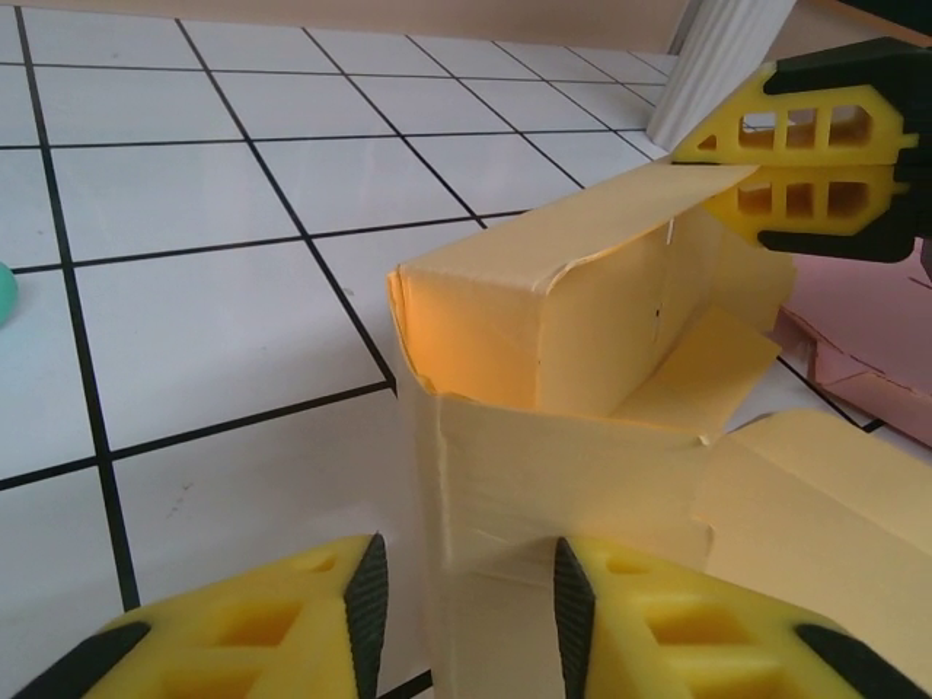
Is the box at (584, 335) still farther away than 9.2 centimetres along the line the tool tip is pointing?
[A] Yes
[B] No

[A]

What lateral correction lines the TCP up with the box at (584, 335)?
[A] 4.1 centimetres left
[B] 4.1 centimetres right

[B]

